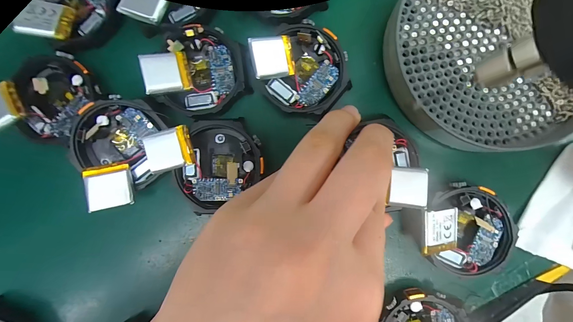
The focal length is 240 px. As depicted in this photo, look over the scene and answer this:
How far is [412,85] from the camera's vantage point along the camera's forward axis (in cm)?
12.2

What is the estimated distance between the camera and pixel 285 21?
132 mm

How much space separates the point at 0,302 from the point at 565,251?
12.65 inches

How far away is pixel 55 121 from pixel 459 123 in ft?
0.734

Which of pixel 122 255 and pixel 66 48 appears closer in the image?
pixel 66 48

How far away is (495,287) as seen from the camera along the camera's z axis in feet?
0.455

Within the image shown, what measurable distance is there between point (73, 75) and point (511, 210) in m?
0.259

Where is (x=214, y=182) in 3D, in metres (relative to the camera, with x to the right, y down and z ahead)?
(-0.040, 0.012, 0.134)

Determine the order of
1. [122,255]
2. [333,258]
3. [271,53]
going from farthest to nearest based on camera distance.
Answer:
[122,255]
[271,53]
[333,258]

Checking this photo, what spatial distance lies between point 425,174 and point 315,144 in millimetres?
69

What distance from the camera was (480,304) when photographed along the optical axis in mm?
137

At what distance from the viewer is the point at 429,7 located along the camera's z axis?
0.133 metres

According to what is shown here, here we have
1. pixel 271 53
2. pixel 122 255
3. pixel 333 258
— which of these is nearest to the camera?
pixel 333 258

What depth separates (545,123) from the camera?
13.2 cm

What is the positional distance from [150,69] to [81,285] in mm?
206

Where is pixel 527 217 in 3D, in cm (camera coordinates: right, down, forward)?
(13.7, 3.2, 13.7)

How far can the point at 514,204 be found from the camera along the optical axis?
5.41 inches

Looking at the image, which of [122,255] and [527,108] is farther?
[122,255]

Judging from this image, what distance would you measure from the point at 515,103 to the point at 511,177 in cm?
4.2

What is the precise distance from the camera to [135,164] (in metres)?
0.134

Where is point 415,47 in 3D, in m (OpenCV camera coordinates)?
(0.071, -0.062, 0.133)

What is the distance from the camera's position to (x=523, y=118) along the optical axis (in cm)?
13.2
